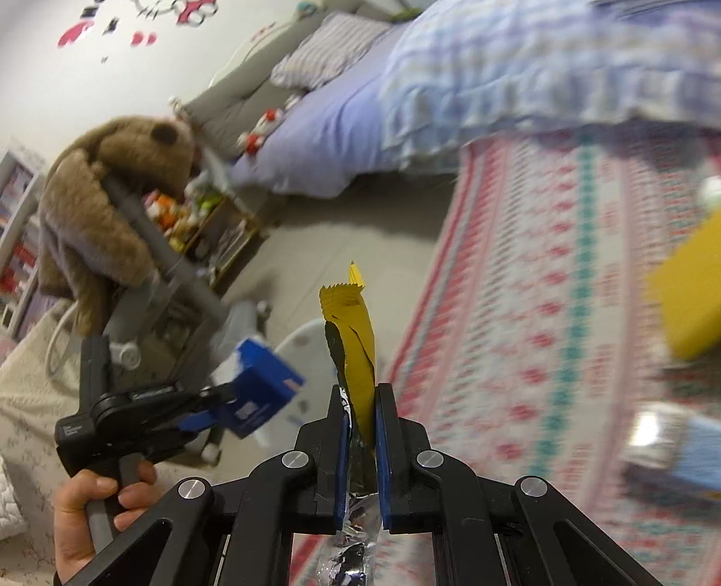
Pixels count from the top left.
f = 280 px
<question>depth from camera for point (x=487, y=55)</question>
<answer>~25.9cm</answer>
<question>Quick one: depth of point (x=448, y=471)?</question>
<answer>~6.8cm</answer>
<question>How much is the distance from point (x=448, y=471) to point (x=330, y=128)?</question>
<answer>~75.1cm</answer>
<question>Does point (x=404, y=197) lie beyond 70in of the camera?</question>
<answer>no</answer>
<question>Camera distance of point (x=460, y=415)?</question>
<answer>~23.6cm</answer>
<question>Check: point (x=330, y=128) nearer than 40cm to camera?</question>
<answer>no</answer>
